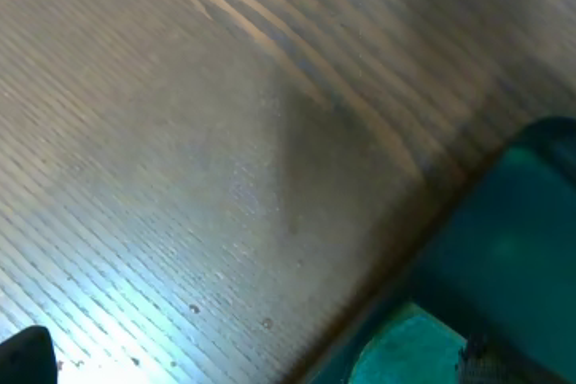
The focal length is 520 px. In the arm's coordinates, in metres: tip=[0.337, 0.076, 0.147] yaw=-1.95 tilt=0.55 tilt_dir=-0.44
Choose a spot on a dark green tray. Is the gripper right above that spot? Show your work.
Dark green tray: pixel (570, 266)
Spot straight below the gripper: (243, 275)
Error right in the image ≈ 0.161 m
Error up in the image ≈ 0.005 m
Image right, in the arm's axes = (cos(yaw), sin(yaw)) = (cos(-1.95), sin(-1.95)) = (-0.370, -0.929)
Image up, in the arm's axes = (-sin(yaw), cos(yaw)) = (0.929, -0.370)
Move = error right × image right + error up × image up = 0.161 × (-0.370, -0.929) + 0.005 × (0.929, -0.370) = (-0.055, -0.151) m
Goal = tip + move = (0.337, 0.076) + (-0.055, -0.151) = (0.282, -0.075) m
Length of the move = √((-0.055)² + (-0.151)²) = 0.161 m
Lined up (within 0.02 m)? 0.161 ≥ 0.02, so no
